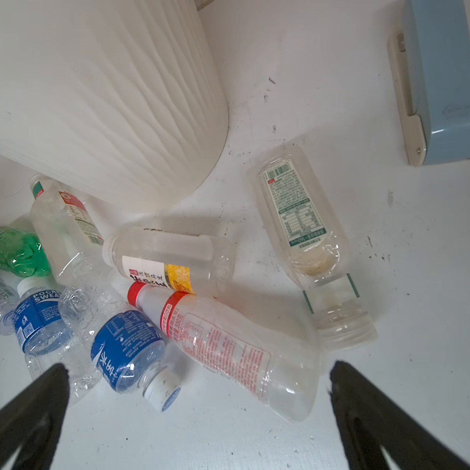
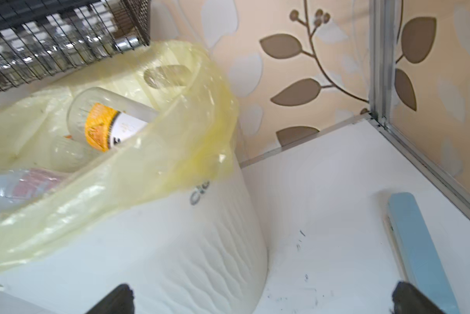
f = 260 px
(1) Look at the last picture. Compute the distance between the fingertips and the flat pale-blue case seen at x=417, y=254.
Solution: 280 millimeters
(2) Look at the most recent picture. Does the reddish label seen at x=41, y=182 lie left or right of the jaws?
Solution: Left
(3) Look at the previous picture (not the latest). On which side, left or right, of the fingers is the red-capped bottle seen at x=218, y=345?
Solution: Right
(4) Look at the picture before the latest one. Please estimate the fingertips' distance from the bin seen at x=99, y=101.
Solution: 175 millimeters
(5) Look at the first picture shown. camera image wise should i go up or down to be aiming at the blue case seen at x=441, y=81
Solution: Up
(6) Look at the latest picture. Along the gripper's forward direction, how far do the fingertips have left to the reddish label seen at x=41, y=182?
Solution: 137 millimeters
